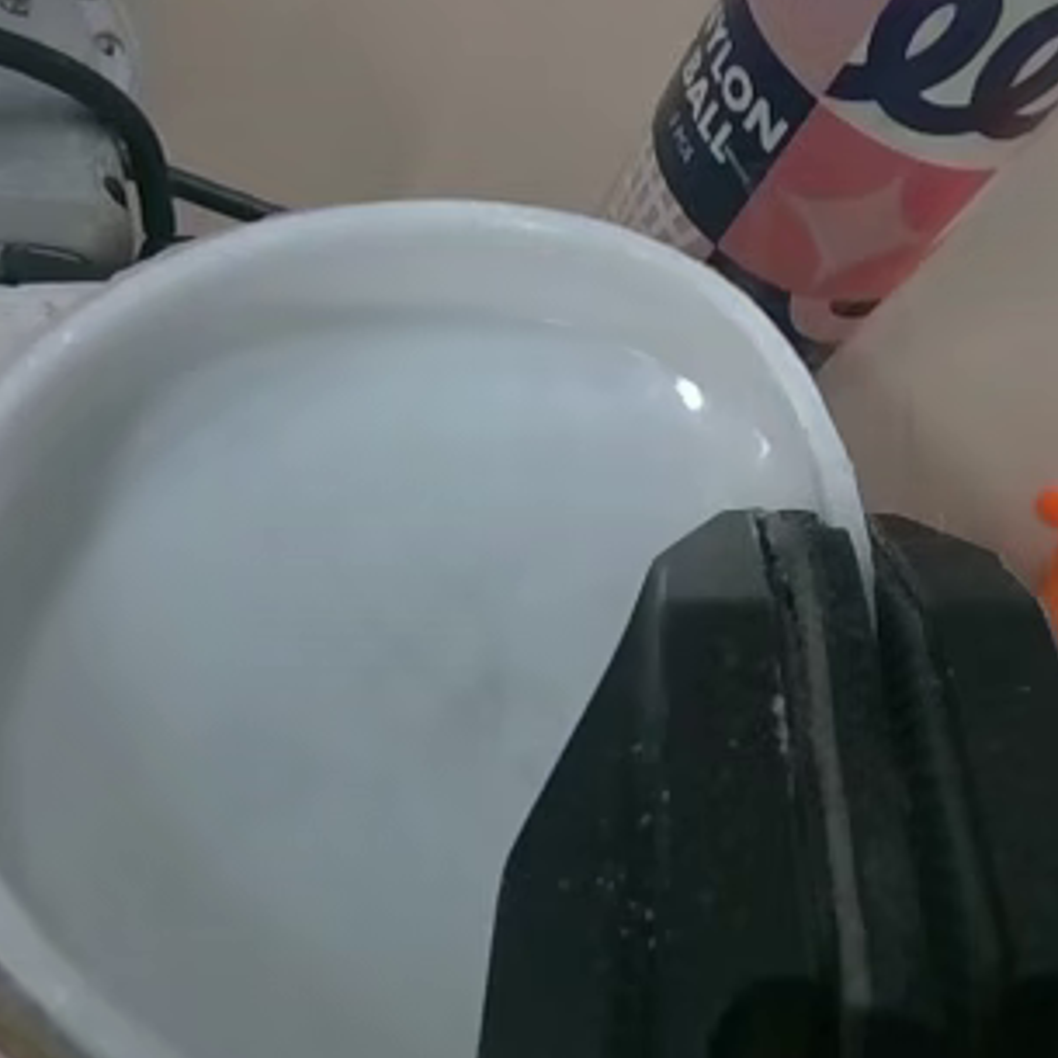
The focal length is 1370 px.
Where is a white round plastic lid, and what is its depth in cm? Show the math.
Position in the image: (254, 594)
Edge pixels: (69, 1038), (561, 217)
Size in the image = sqrt((561 - 69)^2 + (1038 - 217)^2) = 957 px
True size: about 6.5 cm
Depth = focal length * true size / size in the image = 1370 * 6.5 / 957 = 9.3 cm
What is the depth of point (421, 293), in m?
0.108
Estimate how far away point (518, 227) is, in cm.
10.7
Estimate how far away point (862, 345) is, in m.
0.360
